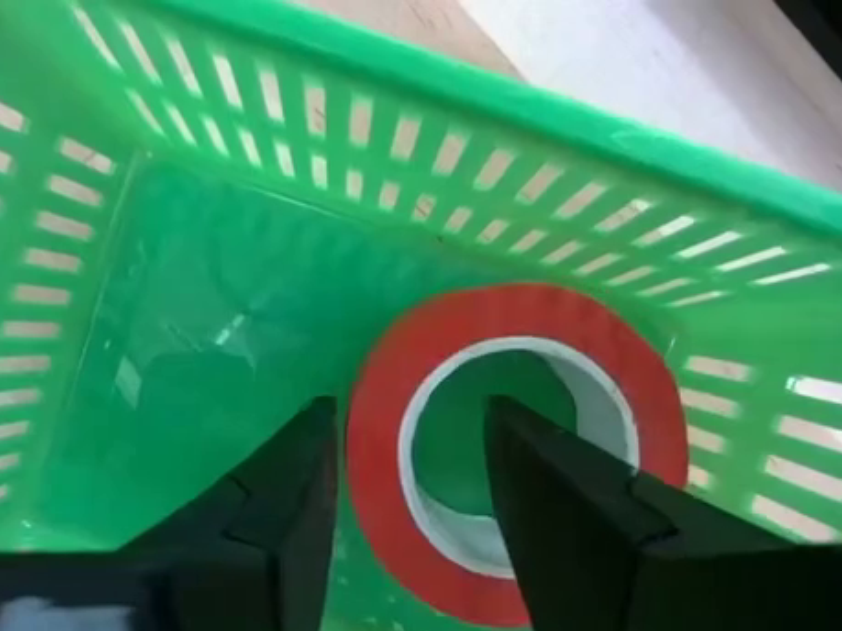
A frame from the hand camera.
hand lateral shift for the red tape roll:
2.1 centimeters to the right
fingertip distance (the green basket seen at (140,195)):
8.0 centimeters
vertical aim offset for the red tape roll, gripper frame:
1.9 centimeters up
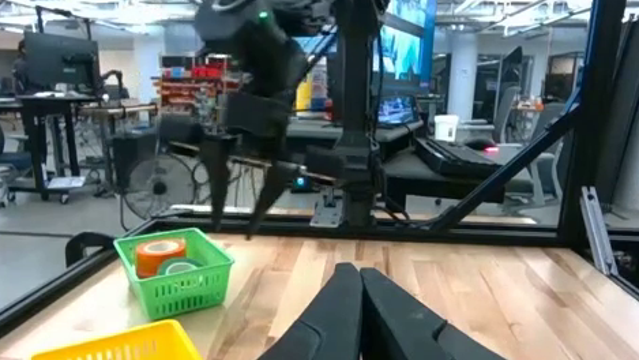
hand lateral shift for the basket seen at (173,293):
16.6 centimeters to the left
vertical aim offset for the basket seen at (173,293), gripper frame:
19.1 centimeters down
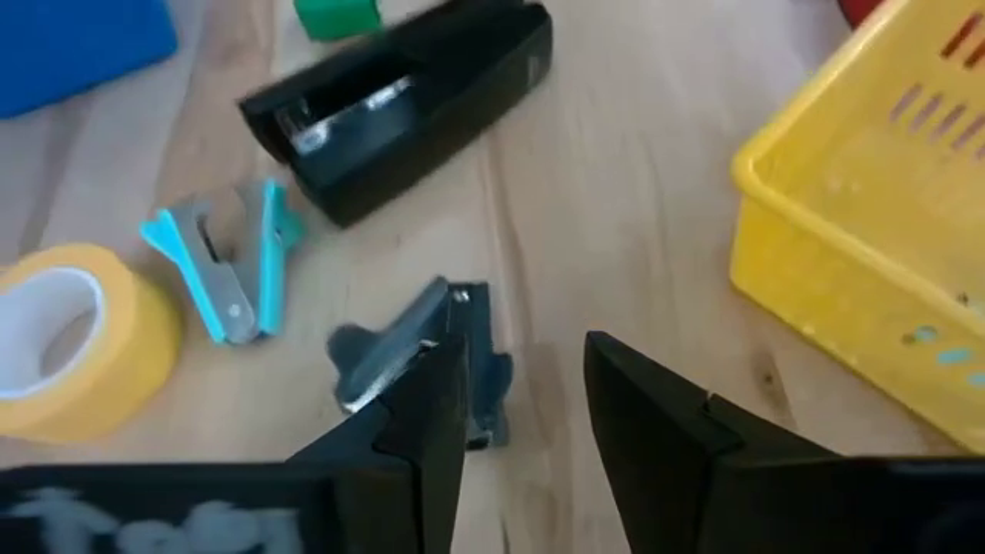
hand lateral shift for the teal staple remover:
9.5 centimeters to the left
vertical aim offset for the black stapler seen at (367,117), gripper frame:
4.6 centimeters up
